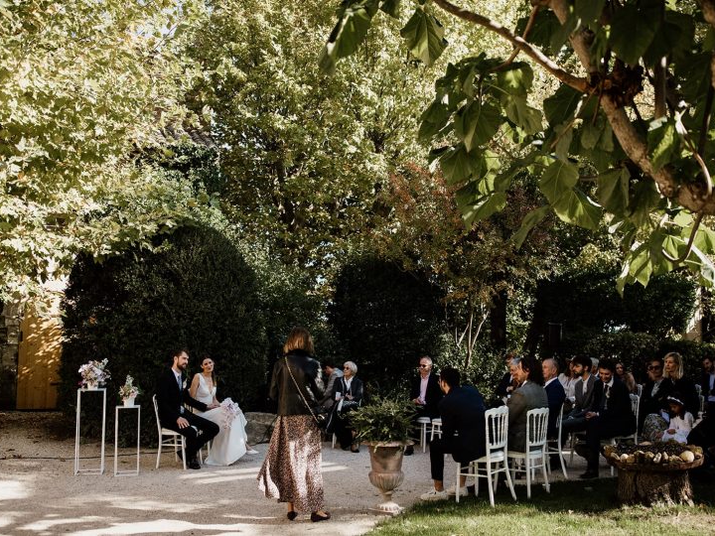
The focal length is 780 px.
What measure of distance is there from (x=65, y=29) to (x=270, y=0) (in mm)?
13825

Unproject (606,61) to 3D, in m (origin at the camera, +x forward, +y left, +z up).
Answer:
(3.82, -1.22, 1.01)

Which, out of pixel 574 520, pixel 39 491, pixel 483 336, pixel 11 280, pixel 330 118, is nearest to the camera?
pixel 574 520

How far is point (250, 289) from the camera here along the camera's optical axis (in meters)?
14.5

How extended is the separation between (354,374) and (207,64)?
1292 centimetres

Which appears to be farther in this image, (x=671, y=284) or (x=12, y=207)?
(x=671, y=284)

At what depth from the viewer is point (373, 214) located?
66.4ft

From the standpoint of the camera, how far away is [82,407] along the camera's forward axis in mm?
13916

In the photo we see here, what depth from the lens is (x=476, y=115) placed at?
12.1 ft

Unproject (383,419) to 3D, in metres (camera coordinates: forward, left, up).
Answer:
(8.31, -0.28, -1.61)

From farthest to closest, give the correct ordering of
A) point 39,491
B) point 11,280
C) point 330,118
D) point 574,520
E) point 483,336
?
point 330,118
point 483,336
point 11,280
point 39,491
point 574,520

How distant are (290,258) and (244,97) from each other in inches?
192

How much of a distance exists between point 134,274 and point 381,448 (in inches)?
270

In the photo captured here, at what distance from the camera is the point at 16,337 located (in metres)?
18.3

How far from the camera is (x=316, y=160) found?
73.3ft

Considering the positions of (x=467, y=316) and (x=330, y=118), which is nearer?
(x=467, y=316)

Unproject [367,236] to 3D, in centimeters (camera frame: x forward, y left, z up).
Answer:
(1819, -24, 73)

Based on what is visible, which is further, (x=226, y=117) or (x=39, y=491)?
(x=226, y=117)

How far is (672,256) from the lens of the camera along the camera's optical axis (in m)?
4.78

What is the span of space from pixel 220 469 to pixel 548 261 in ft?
28.7

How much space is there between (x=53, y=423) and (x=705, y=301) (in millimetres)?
16722

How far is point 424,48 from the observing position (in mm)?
3735

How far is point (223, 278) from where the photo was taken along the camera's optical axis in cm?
1397
